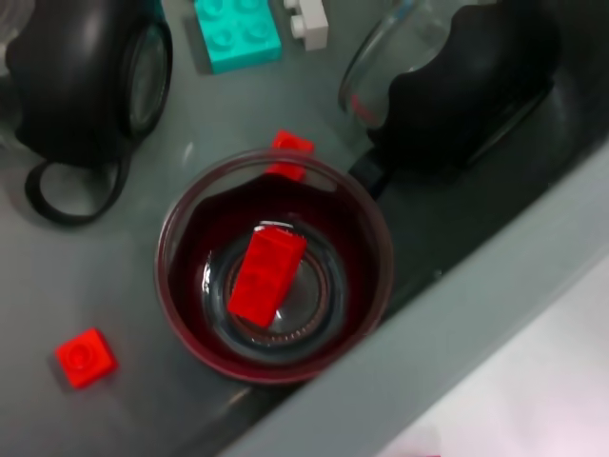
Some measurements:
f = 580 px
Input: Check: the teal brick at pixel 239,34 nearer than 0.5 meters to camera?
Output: Yes.
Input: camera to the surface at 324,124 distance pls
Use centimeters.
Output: 24.8 centimeters.
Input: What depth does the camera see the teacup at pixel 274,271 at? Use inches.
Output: 8.2 inches.
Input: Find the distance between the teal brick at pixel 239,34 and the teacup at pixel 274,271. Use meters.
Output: 0.107 meters.
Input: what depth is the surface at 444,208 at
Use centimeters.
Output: 23.8 centimeters.
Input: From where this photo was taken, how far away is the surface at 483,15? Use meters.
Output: 0.184 meters.
